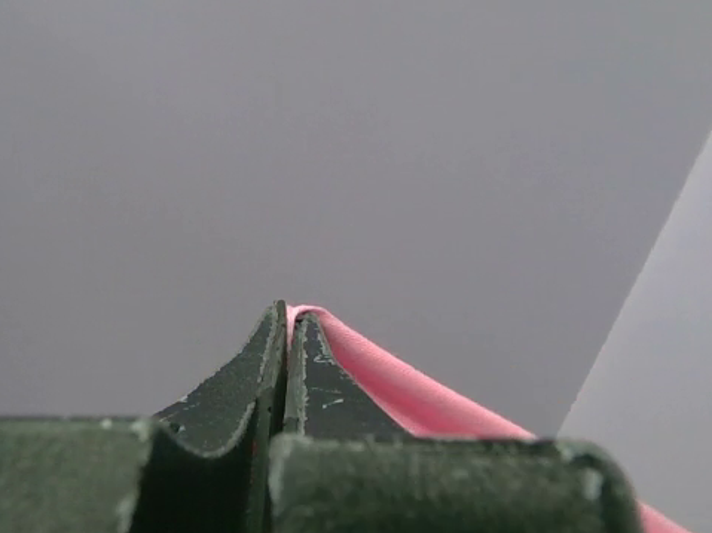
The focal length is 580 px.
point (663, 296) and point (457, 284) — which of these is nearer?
point (457, 284)

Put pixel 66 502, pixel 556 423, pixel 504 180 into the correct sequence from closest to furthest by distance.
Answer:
pixel 66 502
pixel 504 180
pixel 556 423

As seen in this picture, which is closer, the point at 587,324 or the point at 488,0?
the point at 488,0

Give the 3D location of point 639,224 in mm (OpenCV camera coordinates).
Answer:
(475, -70, 1002)

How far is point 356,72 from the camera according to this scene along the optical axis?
2.391 ft

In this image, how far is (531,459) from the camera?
0.108ft

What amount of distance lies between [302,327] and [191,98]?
0.608 metres

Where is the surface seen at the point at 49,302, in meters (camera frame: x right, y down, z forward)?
(-0.379, 0.044, 0.694)

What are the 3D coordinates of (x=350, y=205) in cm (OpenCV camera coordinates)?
(-0.9, -8.3, 79.5)

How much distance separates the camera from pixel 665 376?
3.193ft

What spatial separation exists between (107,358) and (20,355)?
0.105 metres

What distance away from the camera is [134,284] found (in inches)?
28.54

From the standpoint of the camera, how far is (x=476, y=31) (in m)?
0.767

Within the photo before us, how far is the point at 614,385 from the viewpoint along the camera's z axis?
41.36 inches

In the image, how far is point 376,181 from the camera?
0.797 meters

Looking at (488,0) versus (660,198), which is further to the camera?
(660,198)

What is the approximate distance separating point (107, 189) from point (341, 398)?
26.05 inches

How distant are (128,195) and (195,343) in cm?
22.5

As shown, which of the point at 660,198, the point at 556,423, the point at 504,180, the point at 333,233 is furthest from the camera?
the point at 556,423

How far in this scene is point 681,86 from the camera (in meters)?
0.920

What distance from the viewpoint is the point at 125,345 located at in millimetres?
750

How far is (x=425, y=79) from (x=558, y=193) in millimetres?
299

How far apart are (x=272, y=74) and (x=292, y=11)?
7.7 cm
